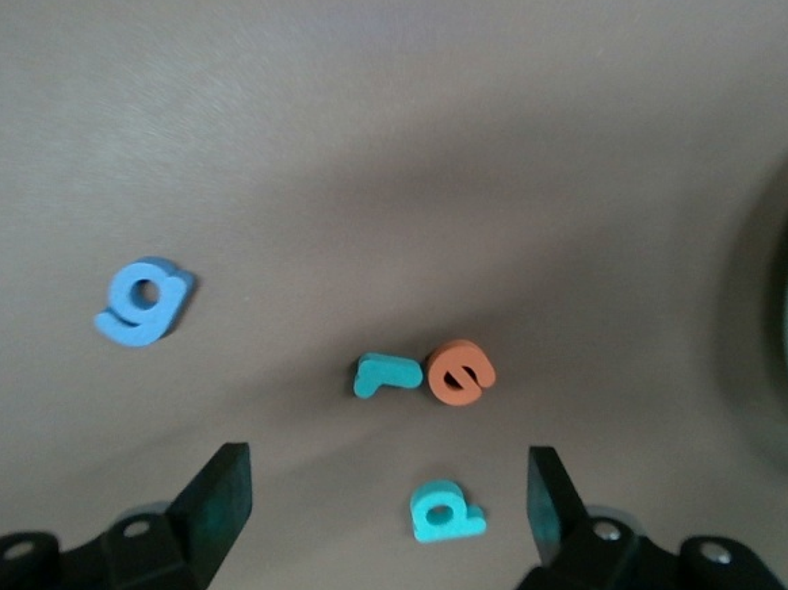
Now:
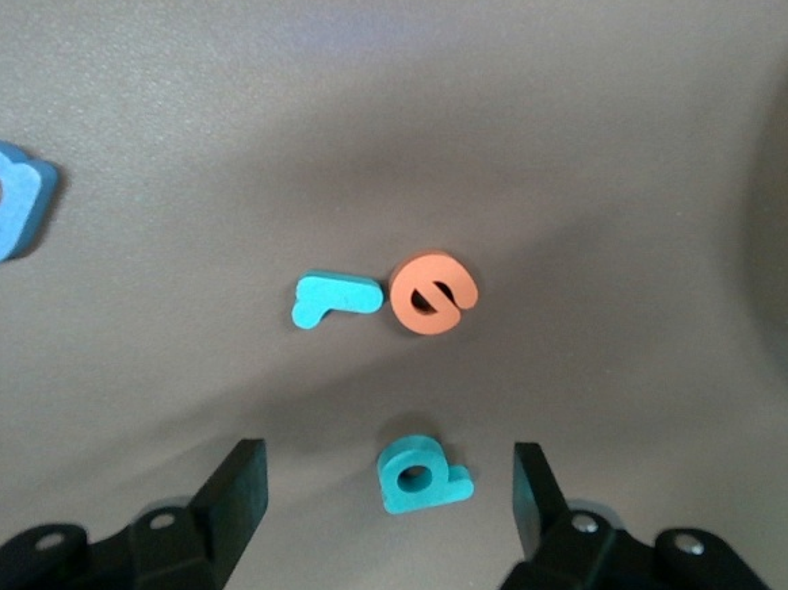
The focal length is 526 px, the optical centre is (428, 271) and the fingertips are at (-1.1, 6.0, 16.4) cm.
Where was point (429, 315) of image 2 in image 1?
[457, 391]
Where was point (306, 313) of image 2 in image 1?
[364, 386]
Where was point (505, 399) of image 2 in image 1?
[515, 455]
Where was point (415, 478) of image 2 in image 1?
[440, 514]
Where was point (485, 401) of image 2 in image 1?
[498, 456]
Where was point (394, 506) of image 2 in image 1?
[422, 536]
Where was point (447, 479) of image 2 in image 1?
[465, 516]
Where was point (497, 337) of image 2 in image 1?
[510, 408]
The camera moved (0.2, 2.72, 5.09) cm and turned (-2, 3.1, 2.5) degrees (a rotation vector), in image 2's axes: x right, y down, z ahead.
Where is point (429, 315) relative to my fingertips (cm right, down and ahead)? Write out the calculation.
In image 1: (457, 391)
Lens distortion: small
Without the rotation = (457, 391) rotated by (2, -3.1, -2.5) degrees = (433, 371)
Parallax in y = 371 - 315 = 56 px
Pixels from centre = 371 - 271 = 100 px
Depth = (focal length · move down - pixels from centre · move ahead) / parallax = (526 · 2.72 - 100 · 5.09) / 56 = (1430.72 - 509) / 56 = 921.72 / 56 = 16.5 cm
Right of the camera = (x - centre x) · depth / focal length = (429 - 428) · 16.5 / 526 = 0.0 cm
Down from the camera = (y - centre y) · depth / focal length = (315 - 271) · 16.5 / 526 = 1.4 cm
From the fingertips = (right, down, depth) - fingertips = (0.0, 1.4, 16.5) - (-1.1, 6.0, 16.4) = (1.1, -4.6, 0.1) cm
Between the fingers? no
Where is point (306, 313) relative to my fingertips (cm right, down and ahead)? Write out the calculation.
In image 1: (364, 386)
Lens distortion: small
Without the rotation = (364, 386) rotated by (2, -3.1, -2.5) degrees = (340, 371)
Parallax in y = 371 - 313 = 58 px
Pixels from centre = 371 - 271 = 100 px
Depth = (focal length · move down - pixels from centre · move ahead) / parallax = (526 · 2.72 - 100 · 5.09) / 58 = (1430.72 - 509) / 58 = 921.72 / 58 = 15.9 cm
Right of the camera = (x - centre x) · depth / focal length = (306 - 428) · 15.9 / 526 = -3.7 cm
Down from the camera = (y - centre y) · depth / focal length = (313 - 271) · 15.9 / 526 = 1.3 cm
From the fingertips = (right, down, depth) - fingertips = (-3.7, 1.3, 15.9) - (-1.1, 6.0, 16.4) = (-2.6, -4.7, -0.5) cm
Between the fingers? no
